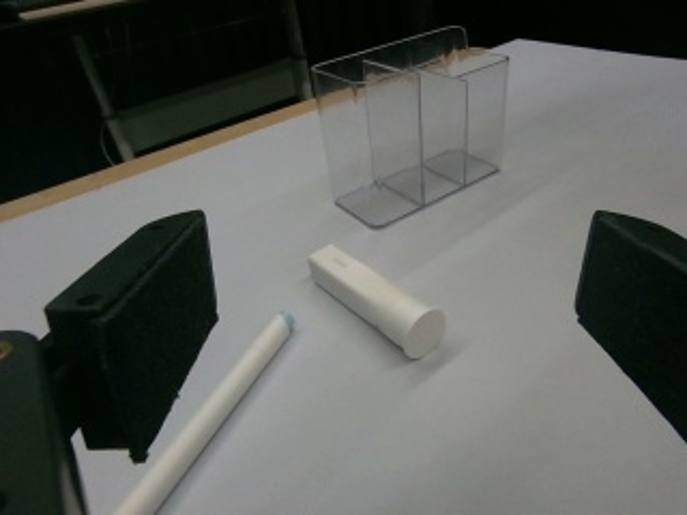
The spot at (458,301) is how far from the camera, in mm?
258 millimeters, roughly.
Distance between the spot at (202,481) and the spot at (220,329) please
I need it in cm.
The distance is about 9.1 centimeters.
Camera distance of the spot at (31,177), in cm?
Maybe 160.7 centimeters.
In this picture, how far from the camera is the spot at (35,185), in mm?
I'd say 1624 millimeters.
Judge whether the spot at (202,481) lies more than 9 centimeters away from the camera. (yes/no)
Yes
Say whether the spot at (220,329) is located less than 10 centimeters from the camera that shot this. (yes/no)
No
